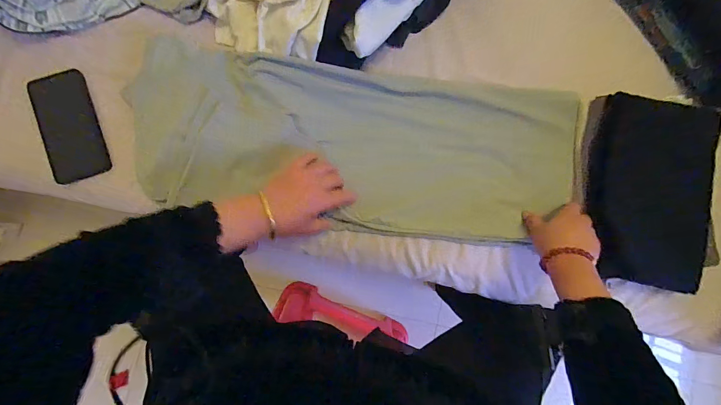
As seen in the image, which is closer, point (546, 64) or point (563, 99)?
point (563, 99)

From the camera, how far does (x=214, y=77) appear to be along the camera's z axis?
0.501 m

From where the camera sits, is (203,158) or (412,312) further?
(412,312)

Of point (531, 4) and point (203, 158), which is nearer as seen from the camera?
point (203, 158)

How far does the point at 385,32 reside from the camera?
0.471 meters

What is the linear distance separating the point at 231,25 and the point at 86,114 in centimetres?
25.4

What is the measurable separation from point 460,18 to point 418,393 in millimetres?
570

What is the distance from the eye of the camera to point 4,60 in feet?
1.663

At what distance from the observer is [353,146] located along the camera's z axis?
20.70 inches

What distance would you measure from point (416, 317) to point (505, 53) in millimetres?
703

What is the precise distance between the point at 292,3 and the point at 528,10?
0.381 metres

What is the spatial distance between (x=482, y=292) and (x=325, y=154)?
12.69 inches

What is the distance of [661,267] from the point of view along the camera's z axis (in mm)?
496

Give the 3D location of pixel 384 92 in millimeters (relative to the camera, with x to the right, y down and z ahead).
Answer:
(37, -170, 522)

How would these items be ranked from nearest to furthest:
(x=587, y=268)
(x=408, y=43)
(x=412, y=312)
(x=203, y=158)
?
(x=587, y=268) → (x=203, y=158) → (x=408, y=43) → (x=412, y=312)

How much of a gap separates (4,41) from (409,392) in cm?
77.5

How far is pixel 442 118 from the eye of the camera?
533 millimetres

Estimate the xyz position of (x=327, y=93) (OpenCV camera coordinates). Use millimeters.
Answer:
(-49, -161, 502)

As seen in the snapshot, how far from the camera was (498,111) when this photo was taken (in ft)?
1.695

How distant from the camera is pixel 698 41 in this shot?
517 millimetres

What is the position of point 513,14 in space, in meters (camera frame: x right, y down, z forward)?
(0.250, -0.307, 0.553)

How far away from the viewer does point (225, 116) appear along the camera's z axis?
0.477m

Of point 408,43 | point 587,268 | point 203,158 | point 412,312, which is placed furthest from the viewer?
point 412,312
